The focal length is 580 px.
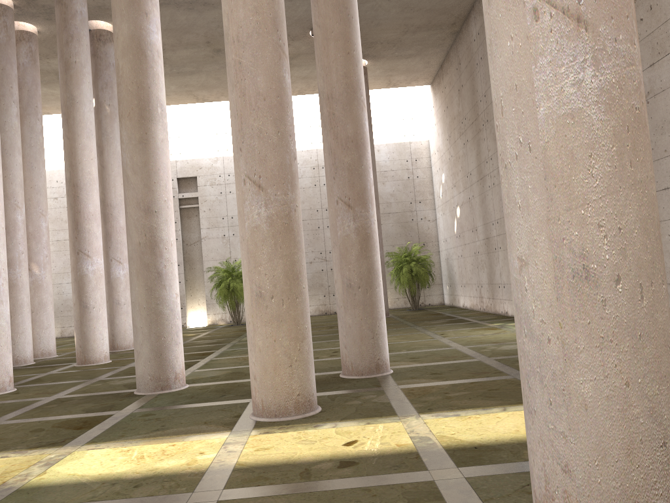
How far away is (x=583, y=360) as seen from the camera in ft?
9.52

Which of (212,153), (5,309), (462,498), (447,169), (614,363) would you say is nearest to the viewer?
(614,363)

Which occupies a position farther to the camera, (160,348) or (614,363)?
(160,348)

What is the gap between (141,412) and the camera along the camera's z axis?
7931 mm

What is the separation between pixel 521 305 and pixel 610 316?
47 centimetres

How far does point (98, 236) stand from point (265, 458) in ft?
37.6

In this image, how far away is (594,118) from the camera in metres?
2.92

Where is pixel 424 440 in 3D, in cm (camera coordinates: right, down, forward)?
(84, 177, 544)

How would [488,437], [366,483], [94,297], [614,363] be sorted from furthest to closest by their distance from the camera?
[94,297], [488,437], [366,483], [614,363]

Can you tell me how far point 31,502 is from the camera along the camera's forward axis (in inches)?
183

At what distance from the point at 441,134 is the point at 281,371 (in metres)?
21.2

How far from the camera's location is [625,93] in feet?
9.68

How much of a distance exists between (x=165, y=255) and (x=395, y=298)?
19.9 m

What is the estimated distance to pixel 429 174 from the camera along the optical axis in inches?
1138

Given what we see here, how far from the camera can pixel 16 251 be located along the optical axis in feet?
53.2

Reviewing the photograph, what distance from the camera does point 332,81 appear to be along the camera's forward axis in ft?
31.3

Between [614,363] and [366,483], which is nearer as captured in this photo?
[614,363]

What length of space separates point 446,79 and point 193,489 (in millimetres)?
22465

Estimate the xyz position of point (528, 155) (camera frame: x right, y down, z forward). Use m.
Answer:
(1.03, -0.51, 3.07)

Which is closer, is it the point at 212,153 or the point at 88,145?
the point at 88,145

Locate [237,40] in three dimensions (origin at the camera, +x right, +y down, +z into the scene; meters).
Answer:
(-1.18, -2.57, 7.07)

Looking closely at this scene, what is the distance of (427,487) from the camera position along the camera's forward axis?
4.23m

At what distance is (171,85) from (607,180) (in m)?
24.3
